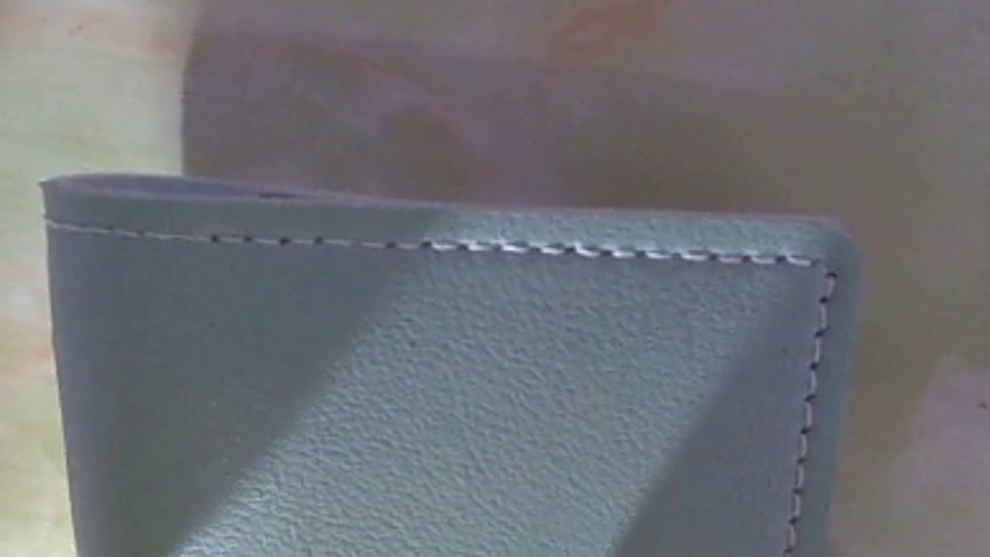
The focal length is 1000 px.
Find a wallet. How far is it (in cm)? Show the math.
Pixel: (417, 463)
Edges: (77, 546), (834, 472)
Span in the image = sqrt((834 - 77)^2 + (546 - 472)^2) = 761 px
Actual span ≈ 7.4 cm
Depth = focal length * actual span / span in the image = 1000 * 7.4 / 761 = 9.7 cm
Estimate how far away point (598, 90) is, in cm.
9.6
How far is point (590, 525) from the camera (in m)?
0.09
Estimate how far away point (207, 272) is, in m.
0.09
